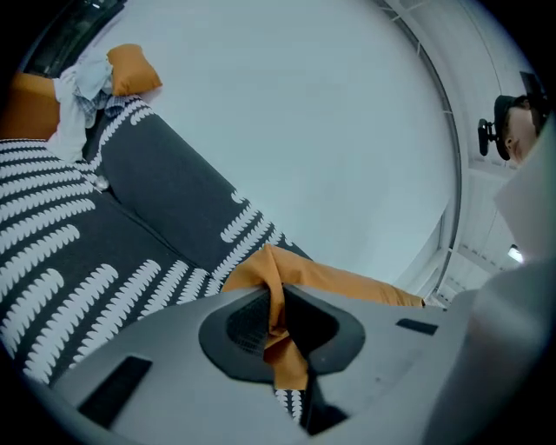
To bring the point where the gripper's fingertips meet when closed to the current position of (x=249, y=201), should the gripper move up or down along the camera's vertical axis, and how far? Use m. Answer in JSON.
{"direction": "up", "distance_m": 0.126}

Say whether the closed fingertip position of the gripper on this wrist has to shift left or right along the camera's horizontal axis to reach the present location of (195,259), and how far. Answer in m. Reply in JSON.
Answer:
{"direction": "left", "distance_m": 0.278}

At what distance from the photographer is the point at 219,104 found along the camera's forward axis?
1.134 ft

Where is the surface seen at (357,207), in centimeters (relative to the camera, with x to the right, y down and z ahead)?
(40.5, -6.6, 58.9)

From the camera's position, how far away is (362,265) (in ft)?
2.455

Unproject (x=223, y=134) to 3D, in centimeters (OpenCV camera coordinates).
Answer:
(-18.2, -29.9, 38.6)

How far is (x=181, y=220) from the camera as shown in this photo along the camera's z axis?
350 mm

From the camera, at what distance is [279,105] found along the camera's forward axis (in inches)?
15.20

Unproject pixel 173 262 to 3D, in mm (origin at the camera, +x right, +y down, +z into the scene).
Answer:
(-322, 130, 337)

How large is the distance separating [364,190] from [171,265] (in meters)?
0.840

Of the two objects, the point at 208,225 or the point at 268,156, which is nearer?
the point at 208,225

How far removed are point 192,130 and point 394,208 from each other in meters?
1.102

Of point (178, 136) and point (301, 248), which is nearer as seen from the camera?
point (178, 136)

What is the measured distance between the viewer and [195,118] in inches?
13.51

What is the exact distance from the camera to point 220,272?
1.380 feet

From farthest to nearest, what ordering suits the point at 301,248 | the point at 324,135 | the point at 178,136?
the point at 301,248 → the point at 324,135 → the point at 178,136

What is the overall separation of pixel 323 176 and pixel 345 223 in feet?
0.869

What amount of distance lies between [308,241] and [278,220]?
18.4 centimetres

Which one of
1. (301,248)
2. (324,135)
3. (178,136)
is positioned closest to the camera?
(178,136)

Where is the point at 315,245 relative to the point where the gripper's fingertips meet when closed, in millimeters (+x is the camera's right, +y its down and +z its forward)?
(182, 67, 498)

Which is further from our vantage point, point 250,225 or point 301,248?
point 301,248

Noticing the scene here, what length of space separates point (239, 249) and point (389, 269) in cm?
122.9

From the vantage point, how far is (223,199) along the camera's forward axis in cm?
39.2

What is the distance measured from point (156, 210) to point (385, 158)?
100.8cm

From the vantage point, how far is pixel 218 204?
386mm

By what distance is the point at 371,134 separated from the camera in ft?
1.566

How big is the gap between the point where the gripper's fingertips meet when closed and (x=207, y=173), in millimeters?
407
